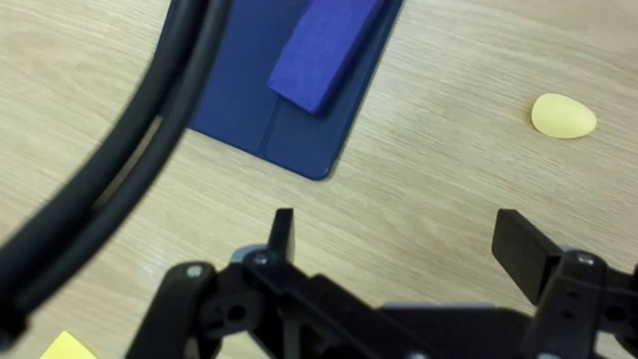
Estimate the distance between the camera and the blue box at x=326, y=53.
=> 29.2 cm
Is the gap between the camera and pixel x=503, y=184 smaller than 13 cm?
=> No
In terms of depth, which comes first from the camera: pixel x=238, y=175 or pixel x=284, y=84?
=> Pixel x=284, y=84
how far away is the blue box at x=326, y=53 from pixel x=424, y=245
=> 19.1 cm
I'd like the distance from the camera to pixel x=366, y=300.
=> 35.6 cm
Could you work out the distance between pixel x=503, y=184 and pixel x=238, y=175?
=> 24.3 cm
